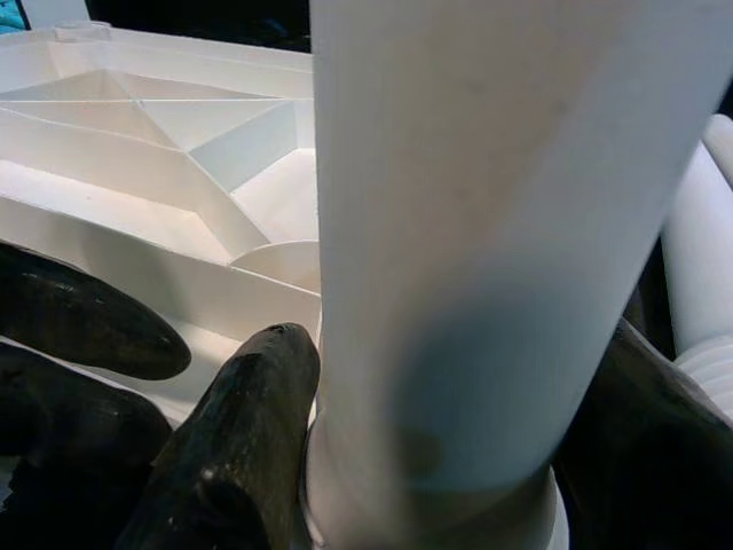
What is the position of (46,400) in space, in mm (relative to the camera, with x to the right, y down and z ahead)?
(-69, 29, 101)

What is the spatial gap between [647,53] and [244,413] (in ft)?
0.20

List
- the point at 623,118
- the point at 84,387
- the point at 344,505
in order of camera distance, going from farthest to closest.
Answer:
the point at 84,387, the point at 344,505, the point at 623,118

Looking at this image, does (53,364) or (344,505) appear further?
(53,364)

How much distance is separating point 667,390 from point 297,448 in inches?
1.98

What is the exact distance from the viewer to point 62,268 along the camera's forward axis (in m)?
0.12

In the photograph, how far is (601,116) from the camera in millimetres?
45

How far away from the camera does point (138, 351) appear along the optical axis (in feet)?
0.40

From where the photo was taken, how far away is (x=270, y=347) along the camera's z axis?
0.08 m

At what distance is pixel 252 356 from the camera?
0.245 feet

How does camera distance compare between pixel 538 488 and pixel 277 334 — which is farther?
pixel 277 334

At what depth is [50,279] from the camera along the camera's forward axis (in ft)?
0.38

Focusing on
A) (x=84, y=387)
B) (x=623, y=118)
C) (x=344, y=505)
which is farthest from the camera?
(x=84, y=387)

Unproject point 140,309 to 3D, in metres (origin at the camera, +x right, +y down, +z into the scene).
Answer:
(-0.061, 0.011, 0.126)

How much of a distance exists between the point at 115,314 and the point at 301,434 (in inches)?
3.02

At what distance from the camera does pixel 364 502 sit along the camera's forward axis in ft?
0.21

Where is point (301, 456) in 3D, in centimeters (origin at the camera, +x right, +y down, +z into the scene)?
(-1.0, 2.9, 7.1)

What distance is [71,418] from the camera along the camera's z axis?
101 millimetres

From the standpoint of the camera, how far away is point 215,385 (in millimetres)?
68

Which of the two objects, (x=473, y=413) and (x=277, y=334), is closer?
(x=473, y=413)

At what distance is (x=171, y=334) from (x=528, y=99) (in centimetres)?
11.4

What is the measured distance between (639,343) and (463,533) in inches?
1.40
